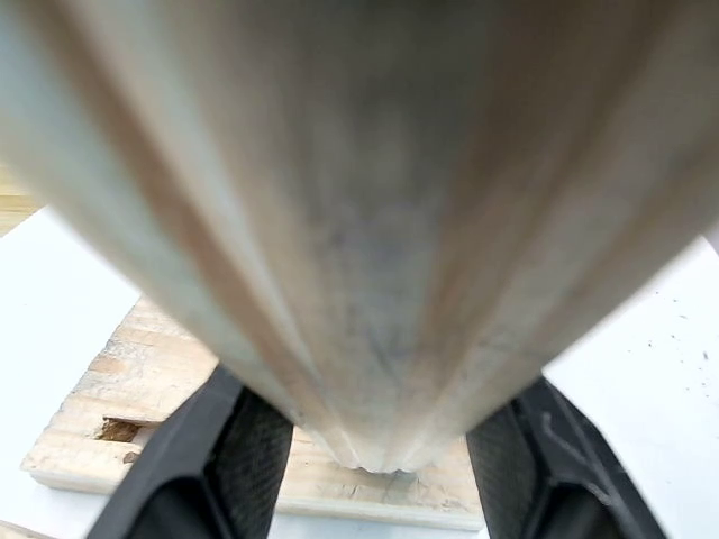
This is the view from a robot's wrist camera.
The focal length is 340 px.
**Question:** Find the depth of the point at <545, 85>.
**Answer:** ~32 mm

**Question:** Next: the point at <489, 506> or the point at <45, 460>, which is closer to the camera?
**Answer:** the point at <489, 506>

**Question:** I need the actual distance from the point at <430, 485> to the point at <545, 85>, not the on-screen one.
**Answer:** ~121 mm

